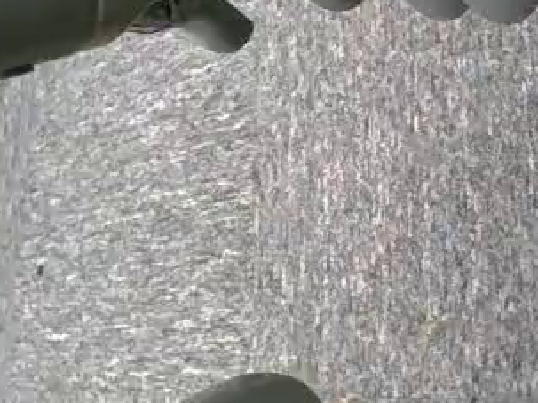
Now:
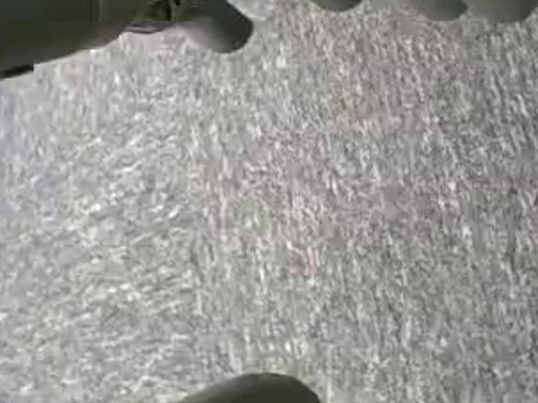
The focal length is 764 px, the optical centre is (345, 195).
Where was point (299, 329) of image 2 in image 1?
[358, 266]
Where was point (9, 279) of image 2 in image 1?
[63, 165]
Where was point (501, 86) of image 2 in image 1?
out of view
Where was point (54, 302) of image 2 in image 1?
[106, 196]
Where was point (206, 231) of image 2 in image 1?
[272, 149]
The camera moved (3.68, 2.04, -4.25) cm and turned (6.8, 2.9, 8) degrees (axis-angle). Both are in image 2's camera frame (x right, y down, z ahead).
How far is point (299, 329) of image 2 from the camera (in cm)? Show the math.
Match in image 1: (358, 266)
Lens distortion: small
With the camera's turn undone = (358, 266) rotated by (-6.8, -2.9, -8) degrees = (336, 359)
Disparity in x = 336 − 299 = 37 px
Pixels from centre = 336 − 345 = -9 px
Depth = (focal length × move right − pixels from centre × move ahead) / disparity = (764 × 3.68 − (-9) × (-4.25)) / 37 = (2811.52 − 38.25) / 37 = 2773.27 / 37 = 75.0 cm
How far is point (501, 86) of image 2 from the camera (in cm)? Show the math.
Match in image 1: out of view, so can't triangulate
Estimated depth ≈ 68.2 cm
